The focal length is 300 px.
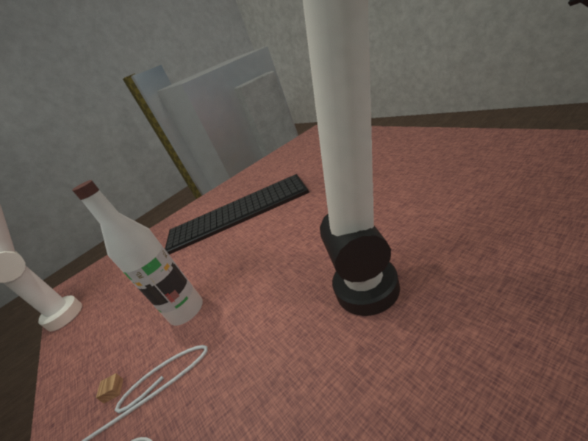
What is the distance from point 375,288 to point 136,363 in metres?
0.45

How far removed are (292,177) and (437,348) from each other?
2.091ft

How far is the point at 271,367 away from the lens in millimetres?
436

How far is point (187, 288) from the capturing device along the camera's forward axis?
570mm

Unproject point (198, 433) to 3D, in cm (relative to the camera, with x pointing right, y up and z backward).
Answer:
(-12.8, -28.4, -39.5)

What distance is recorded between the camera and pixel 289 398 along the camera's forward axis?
1.284 feet

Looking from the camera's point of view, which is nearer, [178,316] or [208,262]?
[178,316]

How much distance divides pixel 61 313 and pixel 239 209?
0.49 m

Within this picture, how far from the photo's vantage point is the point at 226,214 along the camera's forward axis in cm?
86.0

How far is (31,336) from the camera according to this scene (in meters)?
2.13

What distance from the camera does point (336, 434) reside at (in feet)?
1.12

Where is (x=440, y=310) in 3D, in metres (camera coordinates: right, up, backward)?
(0.207, -0.127, -0.418)

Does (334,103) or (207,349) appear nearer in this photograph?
(334,103)

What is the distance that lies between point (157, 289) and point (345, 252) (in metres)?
0.35

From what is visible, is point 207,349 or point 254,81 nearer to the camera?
point 207,349

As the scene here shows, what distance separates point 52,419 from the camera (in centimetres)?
49.6

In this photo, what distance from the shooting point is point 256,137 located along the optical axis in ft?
5.11
